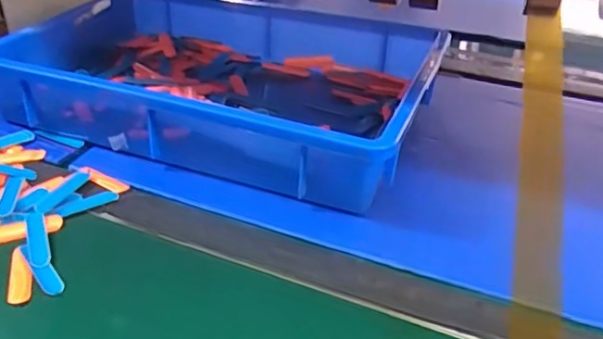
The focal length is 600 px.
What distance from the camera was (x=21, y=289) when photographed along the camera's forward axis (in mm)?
420

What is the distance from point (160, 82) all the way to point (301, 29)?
19.2cm

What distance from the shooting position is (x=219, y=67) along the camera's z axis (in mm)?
747

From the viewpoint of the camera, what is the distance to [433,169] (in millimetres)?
607

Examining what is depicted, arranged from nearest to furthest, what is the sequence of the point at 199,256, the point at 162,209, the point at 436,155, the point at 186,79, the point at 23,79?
1. the point at 199,256
2. the point at 162,209
3. the point at 23,79
4. the point at 436,155
5. the point at 186,79

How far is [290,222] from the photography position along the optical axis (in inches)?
20.14

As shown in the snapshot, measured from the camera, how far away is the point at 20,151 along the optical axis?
0.57 m

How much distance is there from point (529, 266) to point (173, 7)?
23.40 inches

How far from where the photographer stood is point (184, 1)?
0.79 metres

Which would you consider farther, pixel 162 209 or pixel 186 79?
pixel 186 79

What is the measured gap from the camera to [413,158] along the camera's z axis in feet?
2.02

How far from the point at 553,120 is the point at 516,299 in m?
0.16

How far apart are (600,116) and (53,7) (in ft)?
2.19

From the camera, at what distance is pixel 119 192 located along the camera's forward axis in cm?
52.5

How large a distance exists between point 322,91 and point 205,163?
0.20 meters

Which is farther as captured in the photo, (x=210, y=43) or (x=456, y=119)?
(x=210, y=43)

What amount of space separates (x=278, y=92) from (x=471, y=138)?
0.22 meters

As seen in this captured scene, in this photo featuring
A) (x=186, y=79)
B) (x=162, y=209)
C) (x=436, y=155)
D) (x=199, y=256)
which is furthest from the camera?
(x=186, y=79)

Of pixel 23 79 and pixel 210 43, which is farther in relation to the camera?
pixel 210 43

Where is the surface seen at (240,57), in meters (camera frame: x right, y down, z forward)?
(-0.079, -0.144, 0.765)

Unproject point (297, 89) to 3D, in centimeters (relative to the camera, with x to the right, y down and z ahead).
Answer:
(-0.5, -9.5, 70.9)

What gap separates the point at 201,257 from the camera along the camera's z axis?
450 millimetres

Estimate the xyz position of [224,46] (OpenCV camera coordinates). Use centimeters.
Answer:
(-10.1, -16.1, 77.5)
